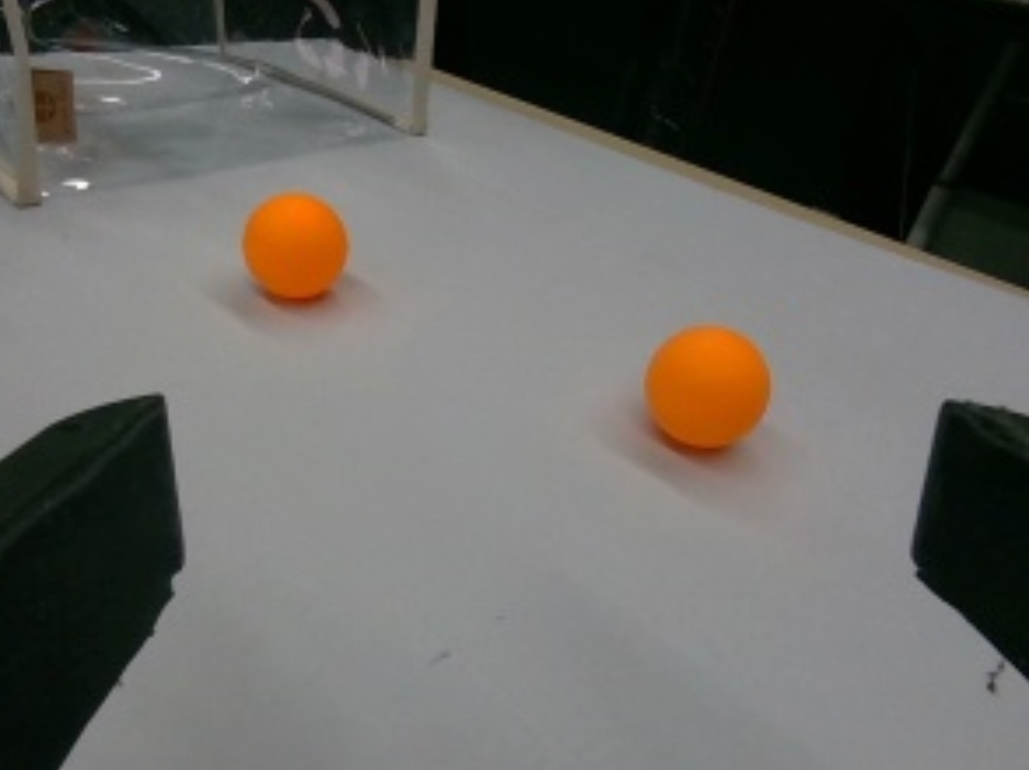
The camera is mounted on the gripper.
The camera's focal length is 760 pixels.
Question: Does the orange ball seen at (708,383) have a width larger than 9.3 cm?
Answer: no

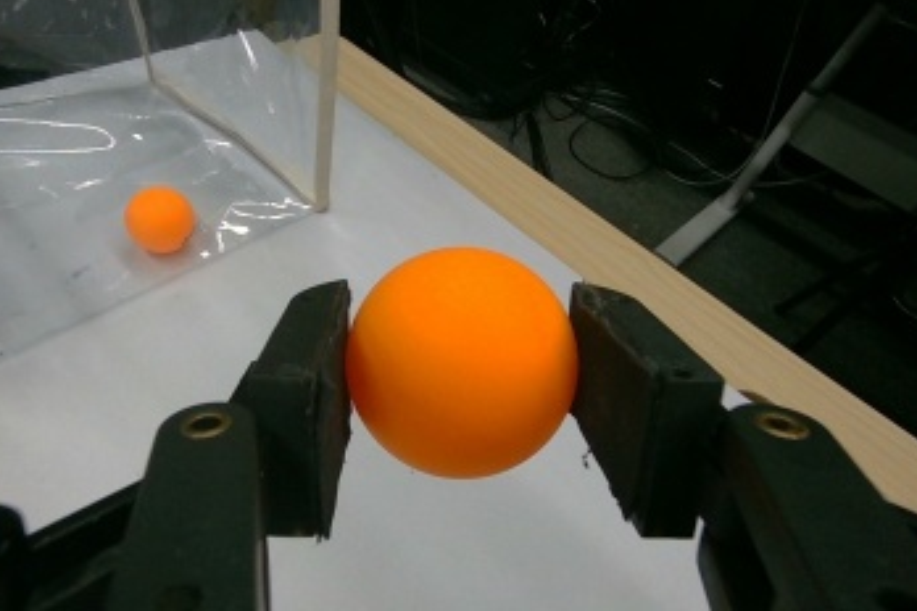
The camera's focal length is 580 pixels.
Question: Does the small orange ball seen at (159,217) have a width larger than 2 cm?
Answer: yes

